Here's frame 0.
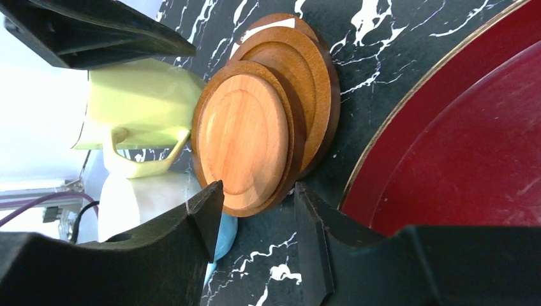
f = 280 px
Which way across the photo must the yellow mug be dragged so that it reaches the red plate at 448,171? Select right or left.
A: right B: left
A
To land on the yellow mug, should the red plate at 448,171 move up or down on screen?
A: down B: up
B
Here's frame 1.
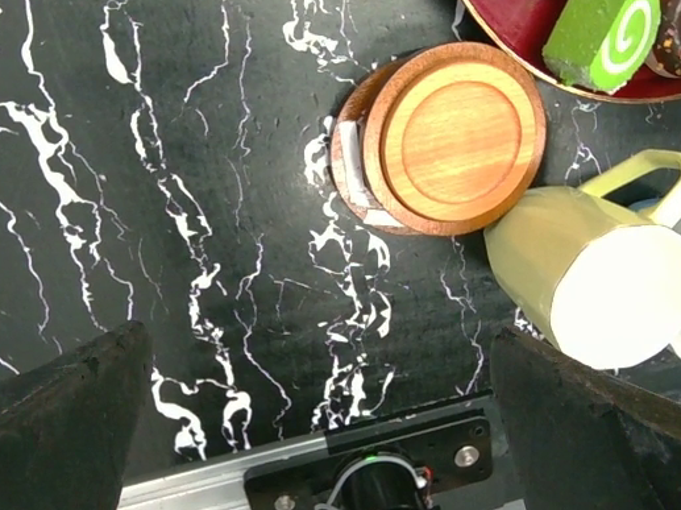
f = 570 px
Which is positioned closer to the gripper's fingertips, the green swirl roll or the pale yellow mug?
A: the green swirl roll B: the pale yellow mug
B
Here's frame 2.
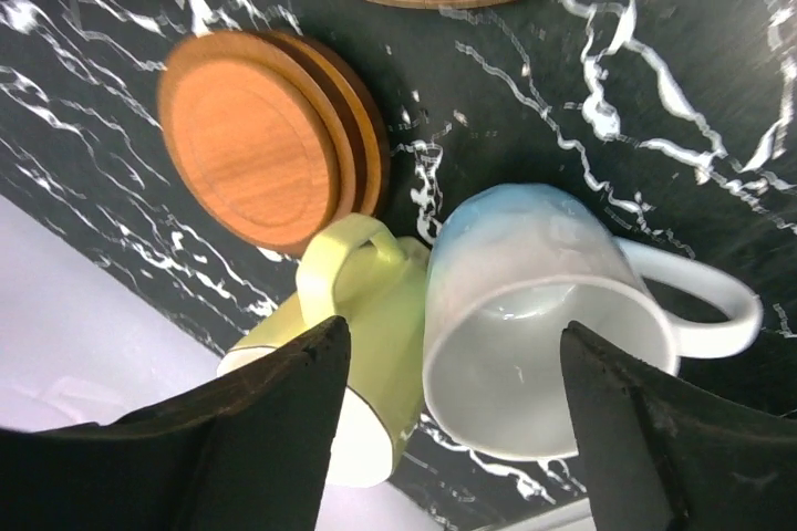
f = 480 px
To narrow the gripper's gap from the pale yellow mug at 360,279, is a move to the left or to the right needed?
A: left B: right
A
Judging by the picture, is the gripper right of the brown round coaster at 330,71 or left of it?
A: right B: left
A
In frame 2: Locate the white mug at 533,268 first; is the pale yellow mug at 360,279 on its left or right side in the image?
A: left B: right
A
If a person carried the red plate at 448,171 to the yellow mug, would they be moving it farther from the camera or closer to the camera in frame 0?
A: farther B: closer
A
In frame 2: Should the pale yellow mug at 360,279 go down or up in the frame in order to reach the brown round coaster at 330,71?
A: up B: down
A
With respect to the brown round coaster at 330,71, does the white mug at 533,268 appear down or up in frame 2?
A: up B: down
B
